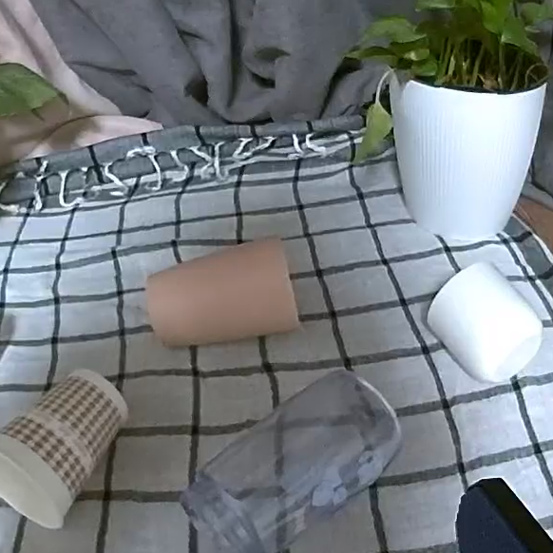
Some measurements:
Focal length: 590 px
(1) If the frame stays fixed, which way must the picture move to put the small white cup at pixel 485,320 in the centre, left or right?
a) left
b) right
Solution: a) left
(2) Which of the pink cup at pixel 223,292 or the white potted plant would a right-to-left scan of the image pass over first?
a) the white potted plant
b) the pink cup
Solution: a) the white potted plant
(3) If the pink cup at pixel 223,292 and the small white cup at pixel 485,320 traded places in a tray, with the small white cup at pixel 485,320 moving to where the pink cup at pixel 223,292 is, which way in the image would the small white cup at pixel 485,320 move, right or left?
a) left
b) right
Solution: a) left
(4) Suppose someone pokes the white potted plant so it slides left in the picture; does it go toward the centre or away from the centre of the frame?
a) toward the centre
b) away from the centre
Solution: a) toward the centre
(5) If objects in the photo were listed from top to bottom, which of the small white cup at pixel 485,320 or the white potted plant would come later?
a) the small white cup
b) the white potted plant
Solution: a) the small white cup
